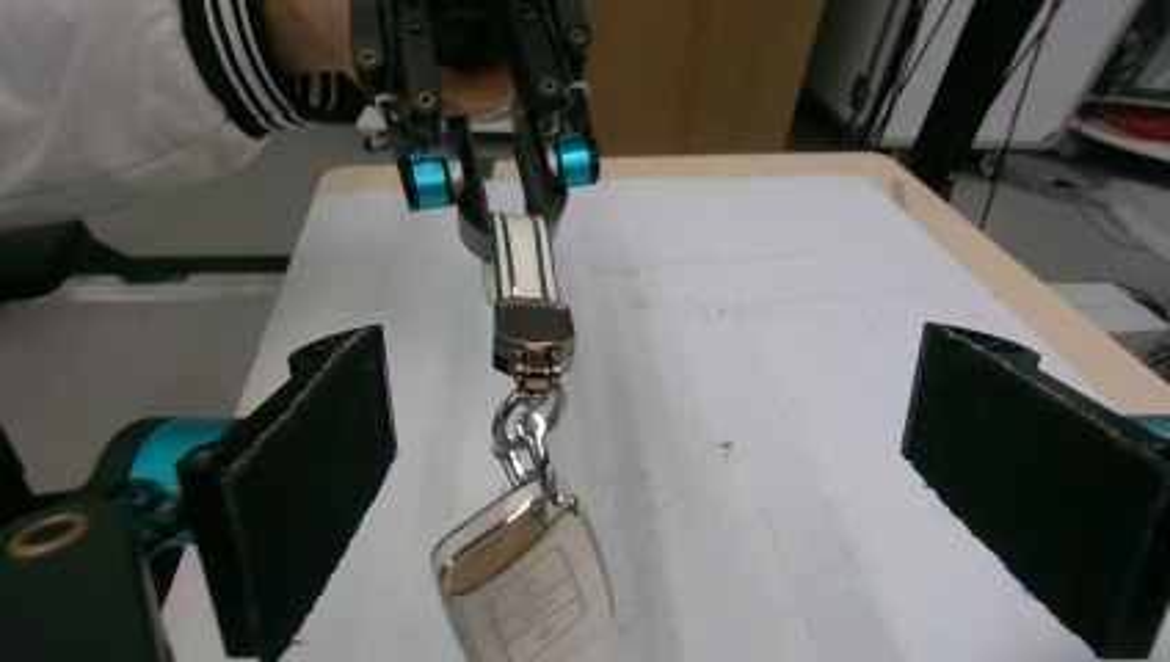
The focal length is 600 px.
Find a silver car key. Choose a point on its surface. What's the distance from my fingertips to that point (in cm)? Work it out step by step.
Where the fingertips would meet: pixel (632, 365), depth ≈ 11.2 cm
Silver car key: pixel (517, 566), depth ≈ 12.5 cm
Ahead = object depth - fingertip depth = 12.5 - 11.2 = 1.3 cm
Right of the fingertips ≈ -2.3 cm
Down from the fingertips ≈ 4.3 cm
Distance = sqrt(ahead^2 + right^2 + down^2) = sqrt(1.3^2 + (-2.3)^2 + 4.3^2) = 5.0 cm
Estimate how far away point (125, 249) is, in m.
1.517
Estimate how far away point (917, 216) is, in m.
0.567
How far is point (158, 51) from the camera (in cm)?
27.1
